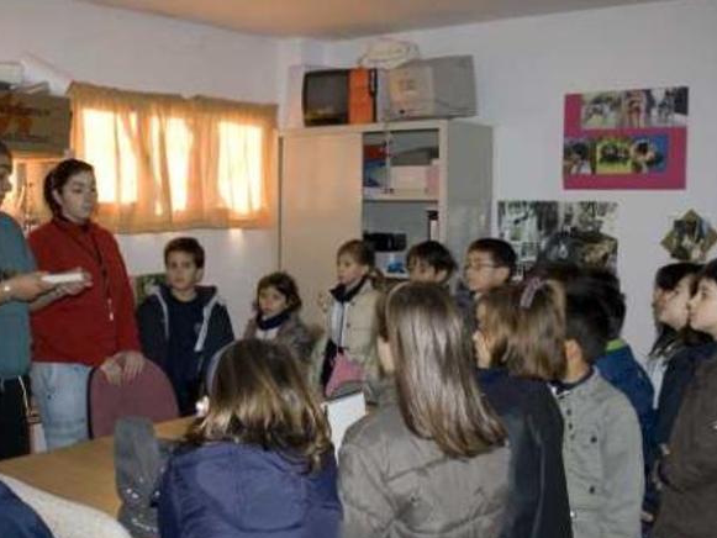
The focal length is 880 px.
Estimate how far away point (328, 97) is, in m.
5.293
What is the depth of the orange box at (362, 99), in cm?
511.7
